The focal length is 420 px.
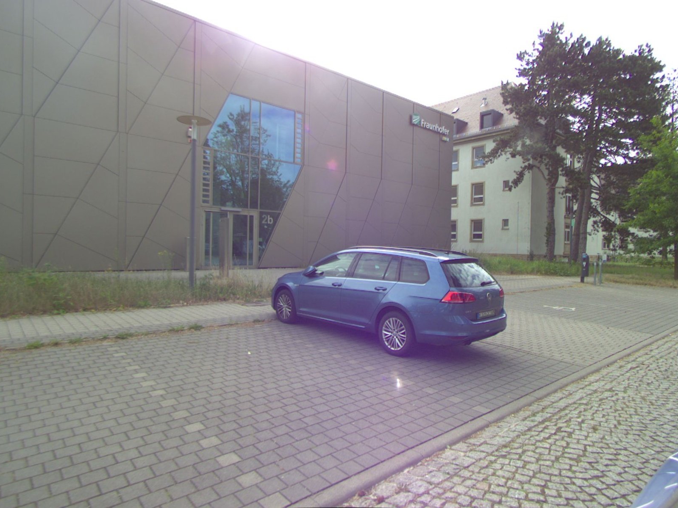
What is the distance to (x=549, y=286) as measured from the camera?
52.8ft

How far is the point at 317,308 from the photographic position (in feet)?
23.5

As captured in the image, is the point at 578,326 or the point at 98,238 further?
the point at 98,238

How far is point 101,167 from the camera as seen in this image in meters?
15.0

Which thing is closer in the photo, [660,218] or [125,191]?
[125,191]

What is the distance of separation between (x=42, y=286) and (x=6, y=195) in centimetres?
756

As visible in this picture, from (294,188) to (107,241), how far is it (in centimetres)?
837

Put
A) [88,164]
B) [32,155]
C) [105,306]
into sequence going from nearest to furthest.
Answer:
[105,306]
[32,155]
[88,164]

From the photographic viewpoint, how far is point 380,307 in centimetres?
620

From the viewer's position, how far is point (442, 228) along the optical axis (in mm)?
27965

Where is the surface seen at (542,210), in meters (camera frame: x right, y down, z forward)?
(18.26, -3.75, 37.47)

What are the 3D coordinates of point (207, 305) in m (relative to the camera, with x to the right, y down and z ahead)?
(-2.84, 1.07, 9.12)

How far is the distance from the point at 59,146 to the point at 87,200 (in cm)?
187

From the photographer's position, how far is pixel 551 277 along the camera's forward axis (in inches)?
800

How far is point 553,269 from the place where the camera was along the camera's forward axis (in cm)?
2357

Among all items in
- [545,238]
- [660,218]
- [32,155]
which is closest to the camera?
[32,155]

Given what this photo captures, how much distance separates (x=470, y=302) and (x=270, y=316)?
13.4 ft

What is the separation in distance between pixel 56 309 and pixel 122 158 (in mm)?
9150

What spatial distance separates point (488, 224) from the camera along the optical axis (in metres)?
39.5

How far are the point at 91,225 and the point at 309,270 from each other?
11157 mm

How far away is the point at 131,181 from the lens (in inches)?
616

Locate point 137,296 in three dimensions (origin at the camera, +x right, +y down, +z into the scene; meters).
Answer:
(-4.24, 0.86, 8.91)

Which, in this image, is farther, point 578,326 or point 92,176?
point 92,176
